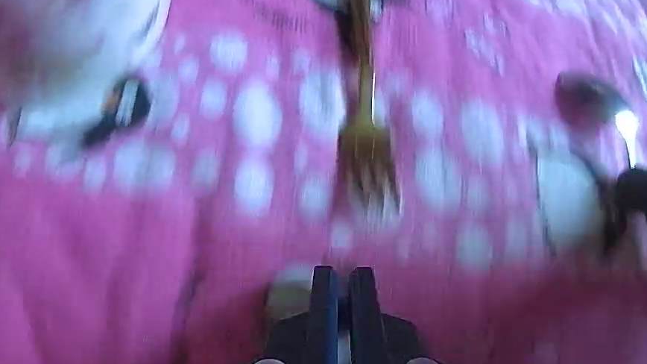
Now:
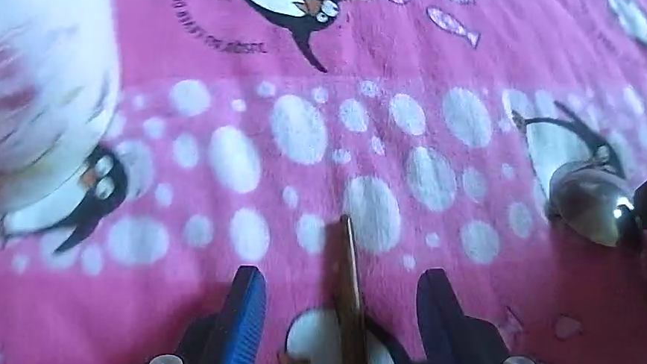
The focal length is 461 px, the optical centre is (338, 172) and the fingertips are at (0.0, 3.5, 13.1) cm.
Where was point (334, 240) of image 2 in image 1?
[334, 211]
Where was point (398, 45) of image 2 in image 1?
[430, 56]
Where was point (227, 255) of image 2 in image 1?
[227, 200]
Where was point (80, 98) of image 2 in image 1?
[129, 18]
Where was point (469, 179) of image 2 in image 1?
[474, 191]
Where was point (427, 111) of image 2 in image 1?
[446, 119]
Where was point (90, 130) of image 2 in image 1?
[128, 54]
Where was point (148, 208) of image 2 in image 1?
[163, 140]
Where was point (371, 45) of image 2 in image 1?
[406, 49]
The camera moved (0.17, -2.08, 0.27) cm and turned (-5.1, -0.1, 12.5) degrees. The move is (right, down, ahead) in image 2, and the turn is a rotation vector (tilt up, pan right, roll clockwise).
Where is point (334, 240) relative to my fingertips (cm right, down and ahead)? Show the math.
In image 1: (334, 211)
Lens distortion: small
With the camera's turn undone = (334, 211) rotated by (5.1, 0.1, -12.5) degrees = (339, 170)
Parallax in y = 170 − 240 = -70 px
Pixels from centre = 170 − 172 = -2 px
Depth = (focal length × move down − pixels from centre × move ahead) ÷ parallax = (461 × (-2.08) − (-2) × 0.27) ÷ (-70) = (-958.88 − (-0.54)) ÷ (-70) = -958.34 ÷ (-70) = 13.7 cm
Right of the camera = (x − centre x) × depth ÷ focal length = (334 − 338) × 13.7 ÷ 461 = -0.1 cm
Down from the camera = (y − centre y) × depth ÷ focal length = (240 − 172) × 13.7 ÷ 461 = 2.0 cm
Offset = (right, down, depth) − fingertips = (-0.1, 2.0, 13.7) − (0.0, 3.5, 13.1) = (-0.1, -1.5, 0.6) cm
Between the fingers? maybe
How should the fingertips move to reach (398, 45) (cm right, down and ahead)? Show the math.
In image 1: (430, 56)
Lens distortion: small
With the camera's turn undone = (430, 56) rotated by (5.1, 0.1, -12.5) degrees = (401, -6)
Parallax in y = -6 − 45 = -51 px
Pixels from centre = -6 − 172 = -178 px
Depth = (focal length × move down − pixels from centre × move ahead) ÷ parallax = (461 × (-2.08) − (-178) × 0.27) ÷ (-51) = (-958.88 − (-48.06)) ÷ (-51) = -910.82 ÷ (-51) = 17.9 cm
Right of the camera ≈ 2.4 cm
Down from the camera ≈ -5.1 cm
Offset = (right, down, depth) − fingertips = (2.4, -5.1, 17.9) − (0.0, 3.5, 13.1) = (2.4, -8.6, 4.8) cm
Between the fingers? no
